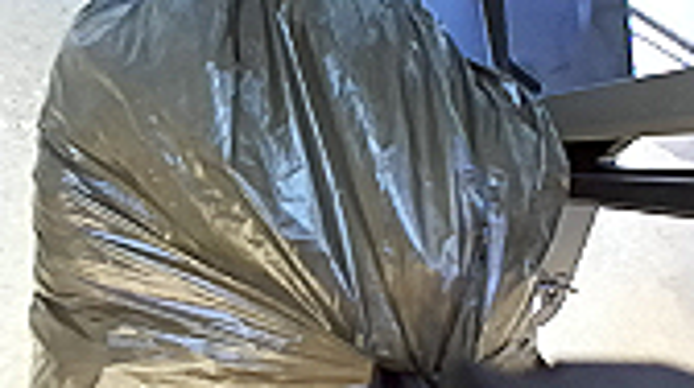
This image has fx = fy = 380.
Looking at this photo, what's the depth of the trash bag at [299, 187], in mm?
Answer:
Approx. 128 mm.
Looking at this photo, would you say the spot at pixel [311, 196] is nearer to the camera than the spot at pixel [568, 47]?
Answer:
Yes.
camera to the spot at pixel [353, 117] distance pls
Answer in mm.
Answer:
Approx. 131 mm.
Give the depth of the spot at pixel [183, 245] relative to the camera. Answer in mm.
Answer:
Approx. 138 mm.
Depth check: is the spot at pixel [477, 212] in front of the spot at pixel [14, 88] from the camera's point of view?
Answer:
Yes.
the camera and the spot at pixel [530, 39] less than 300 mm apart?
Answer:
No.
